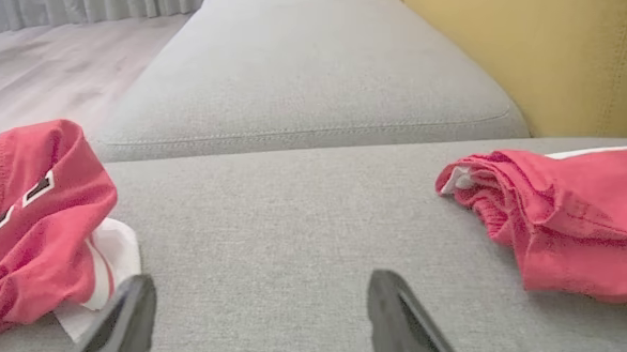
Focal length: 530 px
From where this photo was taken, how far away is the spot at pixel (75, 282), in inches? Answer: 9.2 in
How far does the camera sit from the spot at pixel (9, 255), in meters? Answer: 0.242 m
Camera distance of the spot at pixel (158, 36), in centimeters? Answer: 300.6 cm
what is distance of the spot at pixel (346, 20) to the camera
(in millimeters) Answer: 1028 mm
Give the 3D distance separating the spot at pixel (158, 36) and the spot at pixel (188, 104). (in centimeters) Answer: 252.1 cm
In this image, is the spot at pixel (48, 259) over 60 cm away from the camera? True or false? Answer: false
